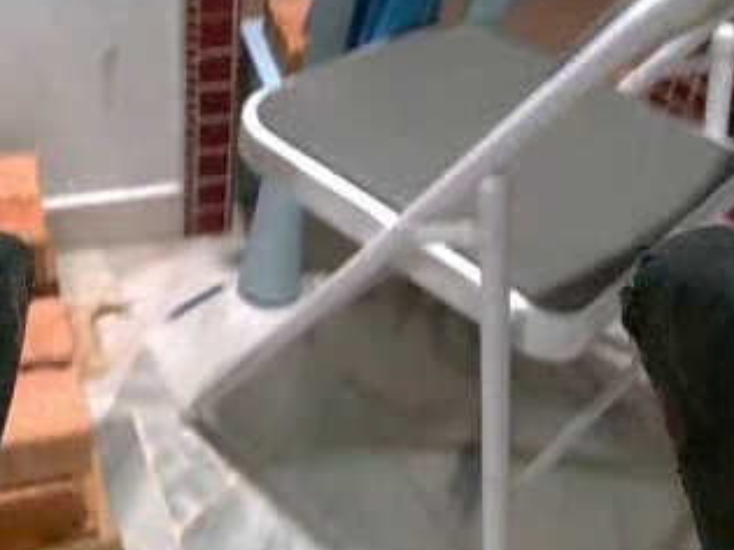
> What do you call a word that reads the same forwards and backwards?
A palindrome
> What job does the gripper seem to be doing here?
Unclear, perhaps handling the chair
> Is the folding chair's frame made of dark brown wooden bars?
No, its frame is made of pale, whitish tubes.
> What is the depth value of the grey folding chair at column 492, row 152? No need to be exact.
64 cm
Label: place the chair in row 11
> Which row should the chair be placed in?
Row 11
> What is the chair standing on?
A pale, shiny floor
> What's the range from the camera to the spot at column 264, row 450? No need to be exact.
105 cm
